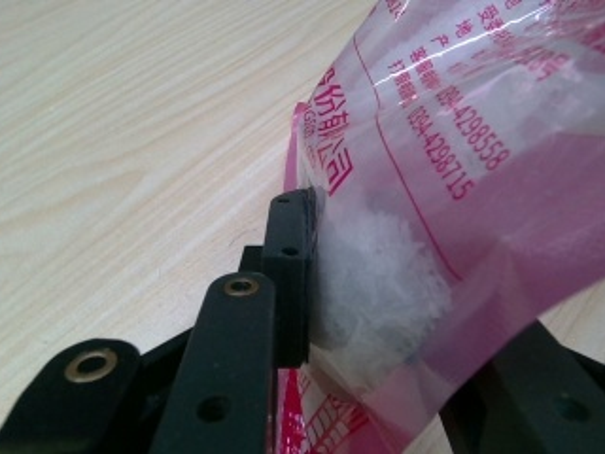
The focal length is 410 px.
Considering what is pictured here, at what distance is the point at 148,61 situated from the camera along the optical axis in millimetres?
230

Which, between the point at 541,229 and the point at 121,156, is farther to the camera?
the point at 121,156

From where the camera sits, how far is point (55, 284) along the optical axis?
0.498 feet

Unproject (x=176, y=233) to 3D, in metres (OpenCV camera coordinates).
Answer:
(-0.049, 0.003, 0.161)

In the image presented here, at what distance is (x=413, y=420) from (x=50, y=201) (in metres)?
0.171

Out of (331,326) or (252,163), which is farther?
(252,163)

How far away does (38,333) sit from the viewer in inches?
5.55

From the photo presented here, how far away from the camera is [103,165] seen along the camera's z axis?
0.185 meters

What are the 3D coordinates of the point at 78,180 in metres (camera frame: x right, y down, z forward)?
(-0.098, -0.020, 0.181)

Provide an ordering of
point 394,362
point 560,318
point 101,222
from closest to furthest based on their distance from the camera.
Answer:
point 394,362
point 560,318
point 101,222

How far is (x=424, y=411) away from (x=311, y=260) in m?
0.035

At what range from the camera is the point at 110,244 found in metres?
0.160

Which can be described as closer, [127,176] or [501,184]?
[501,184]

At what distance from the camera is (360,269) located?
0.074 meters

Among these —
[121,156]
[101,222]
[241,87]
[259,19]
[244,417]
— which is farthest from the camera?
[259,19]

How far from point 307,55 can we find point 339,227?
17.1 centimetres

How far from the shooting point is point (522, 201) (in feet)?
0.179

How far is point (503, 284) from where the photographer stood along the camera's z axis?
5.6cm

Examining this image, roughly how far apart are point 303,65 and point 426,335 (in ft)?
0.613

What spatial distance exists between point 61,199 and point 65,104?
0.067 metres

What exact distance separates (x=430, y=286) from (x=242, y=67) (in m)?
0.192

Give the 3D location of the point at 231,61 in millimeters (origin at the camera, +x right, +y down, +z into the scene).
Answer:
(-39, -91, 225)

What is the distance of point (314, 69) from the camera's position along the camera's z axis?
8.49 inches
